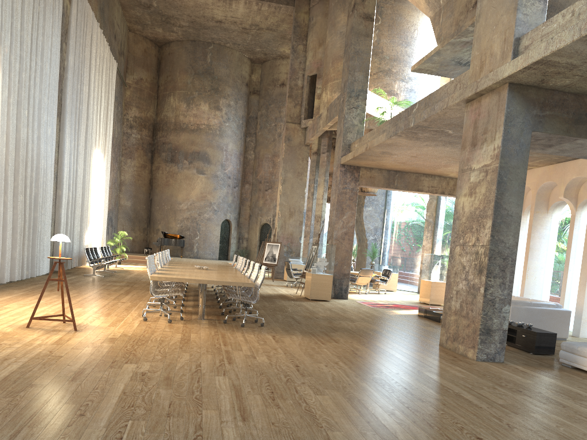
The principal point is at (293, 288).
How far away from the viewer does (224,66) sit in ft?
86.9

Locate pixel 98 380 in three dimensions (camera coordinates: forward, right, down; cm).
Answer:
(466, -180, 85)

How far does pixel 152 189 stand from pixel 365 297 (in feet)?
54.4

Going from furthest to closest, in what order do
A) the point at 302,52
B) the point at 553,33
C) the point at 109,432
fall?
the point at 302,52
the point at 553,33
the point at 109,432

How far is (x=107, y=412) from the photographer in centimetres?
384

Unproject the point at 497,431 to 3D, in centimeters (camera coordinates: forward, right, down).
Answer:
(419, 170, 119)

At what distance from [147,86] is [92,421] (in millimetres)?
26585

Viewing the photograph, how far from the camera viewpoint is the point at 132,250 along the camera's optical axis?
27057mm

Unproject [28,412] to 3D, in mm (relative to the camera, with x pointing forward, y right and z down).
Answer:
(3699, -1942, 916)

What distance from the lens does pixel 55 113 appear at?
1369 centimetres

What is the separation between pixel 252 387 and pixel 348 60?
12.0m

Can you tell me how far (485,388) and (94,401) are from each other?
13.3ft

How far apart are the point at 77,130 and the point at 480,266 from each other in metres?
13.9

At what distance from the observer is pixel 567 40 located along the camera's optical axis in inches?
217

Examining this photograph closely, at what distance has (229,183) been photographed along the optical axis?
27531mm

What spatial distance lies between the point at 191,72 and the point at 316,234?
1225cm

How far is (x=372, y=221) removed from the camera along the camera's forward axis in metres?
21.4

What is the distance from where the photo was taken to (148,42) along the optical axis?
86.5ft

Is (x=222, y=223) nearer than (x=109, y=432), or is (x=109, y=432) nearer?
(x=109, y=432)

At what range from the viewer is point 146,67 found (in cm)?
2647

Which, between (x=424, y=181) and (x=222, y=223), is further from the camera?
(x=222, y=223)

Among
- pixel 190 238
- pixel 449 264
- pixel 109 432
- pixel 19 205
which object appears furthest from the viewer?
pixel 190 238

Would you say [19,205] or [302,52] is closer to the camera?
[19,205]
